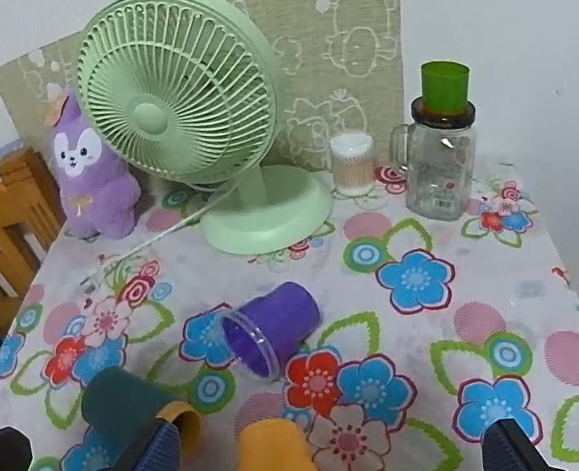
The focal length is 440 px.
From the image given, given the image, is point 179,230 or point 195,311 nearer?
point 195,311

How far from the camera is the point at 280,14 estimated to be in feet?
1.660

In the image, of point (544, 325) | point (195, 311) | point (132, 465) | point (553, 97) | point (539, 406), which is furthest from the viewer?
point (553, 97)

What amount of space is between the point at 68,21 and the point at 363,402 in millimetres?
600

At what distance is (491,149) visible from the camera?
602 millimetres

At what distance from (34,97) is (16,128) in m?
0.070

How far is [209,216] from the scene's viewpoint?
1.877 ft

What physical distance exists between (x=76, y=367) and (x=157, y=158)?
0.248 metres

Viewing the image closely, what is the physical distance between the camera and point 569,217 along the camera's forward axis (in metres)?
0.659

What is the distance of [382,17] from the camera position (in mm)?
498

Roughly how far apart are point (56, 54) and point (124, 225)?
0.916 ft

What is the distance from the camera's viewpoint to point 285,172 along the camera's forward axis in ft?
1.994

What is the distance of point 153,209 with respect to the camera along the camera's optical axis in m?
0.645

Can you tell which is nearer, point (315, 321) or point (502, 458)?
point (502, 458)

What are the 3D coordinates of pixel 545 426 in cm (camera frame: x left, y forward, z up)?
(-21.5, 29.9, -15.5)

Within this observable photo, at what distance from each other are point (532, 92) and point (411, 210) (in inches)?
10.12

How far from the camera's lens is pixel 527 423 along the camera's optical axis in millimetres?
307

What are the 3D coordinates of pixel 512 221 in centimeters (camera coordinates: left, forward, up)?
(-27.4, 49.7, 2.5)

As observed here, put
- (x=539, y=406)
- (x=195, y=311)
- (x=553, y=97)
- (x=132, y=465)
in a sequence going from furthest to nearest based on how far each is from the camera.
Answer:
(x=553, y=97)
(x=195, y=311)
(x=539, y=406)
(x=132, y=465)

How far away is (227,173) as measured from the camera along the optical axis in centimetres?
44.4

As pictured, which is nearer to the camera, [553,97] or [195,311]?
[195,311]

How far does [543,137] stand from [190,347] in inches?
22.35

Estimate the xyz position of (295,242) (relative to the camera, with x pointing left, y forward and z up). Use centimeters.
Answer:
(-0.8, 52.7, -0.8)
